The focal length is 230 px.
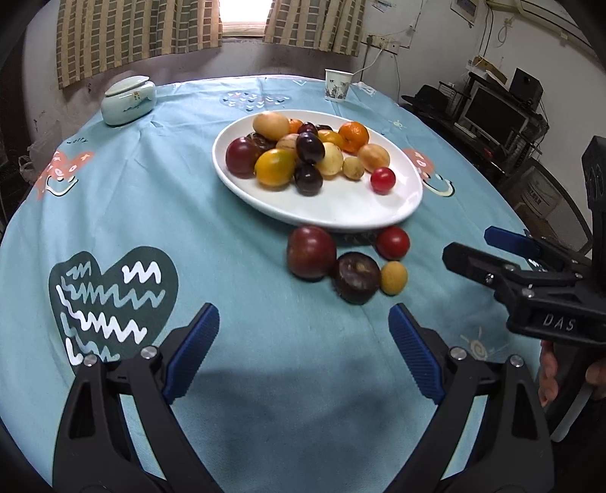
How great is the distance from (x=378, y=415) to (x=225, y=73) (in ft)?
4.20

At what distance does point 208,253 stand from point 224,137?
0.16 m

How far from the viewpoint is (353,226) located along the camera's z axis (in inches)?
7.29

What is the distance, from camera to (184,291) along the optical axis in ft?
0.52

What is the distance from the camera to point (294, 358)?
0.467ft

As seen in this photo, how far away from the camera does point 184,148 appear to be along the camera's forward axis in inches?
11.19

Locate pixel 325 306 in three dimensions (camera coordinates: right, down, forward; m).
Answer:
(0.017, 0.050, 0.171)

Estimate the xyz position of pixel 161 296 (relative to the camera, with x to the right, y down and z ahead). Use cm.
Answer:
(-10.9, 4.3, 15.1)

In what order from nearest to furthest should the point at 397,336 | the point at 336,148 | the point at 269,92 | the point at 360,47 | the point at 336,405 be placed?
1. the point at 397,336
2. the point at 336,405
3. the point at 336,148
4. the point at 269,92
5. the point at 360,47

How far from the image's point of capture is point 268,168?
22.0cm

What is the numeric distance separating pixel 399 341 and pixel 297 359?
7.3cm

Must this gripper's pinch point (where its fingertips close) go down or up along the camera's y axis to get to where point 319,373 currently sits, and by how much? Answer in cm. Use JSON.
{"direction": "down", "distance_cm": 5.4}

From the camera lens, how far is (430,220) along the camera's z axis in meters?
0.27

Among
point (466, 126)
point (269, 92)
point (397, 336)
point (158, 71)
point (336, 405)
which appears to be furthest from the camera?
point (466, 126)

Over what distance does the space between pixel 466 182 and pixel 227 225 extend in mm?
410

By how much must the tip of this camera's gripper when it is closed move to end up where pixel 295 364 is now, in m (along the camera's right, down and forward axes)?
(-0.005, 0.047, 0.009)

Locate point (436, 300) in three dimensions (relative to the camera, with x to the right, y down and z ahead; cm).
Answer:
(12.7, 5.7, 19.0)

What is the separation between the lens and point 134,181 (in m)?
0.23

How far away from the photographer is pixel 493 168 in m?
0.76

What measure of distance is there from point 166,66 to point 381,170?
45.66 inches

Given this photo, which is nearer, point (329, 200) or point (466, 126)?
point (329, 200)

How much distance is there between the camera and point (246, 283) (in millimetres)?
174

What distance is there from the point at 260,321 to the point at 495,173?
120.3 cm

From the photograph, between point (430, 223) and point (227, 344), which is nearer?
point (227, 344)

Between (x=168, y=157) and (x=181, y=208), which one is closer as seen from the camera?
(x=181, y=208)

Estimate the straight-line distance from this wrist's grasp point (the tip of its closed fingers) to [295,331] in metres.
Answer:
0.04

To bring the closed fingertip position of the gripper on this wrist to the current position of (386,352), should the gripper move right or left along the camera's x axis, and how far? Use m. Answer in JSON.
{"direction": "right", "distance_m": 0.063}
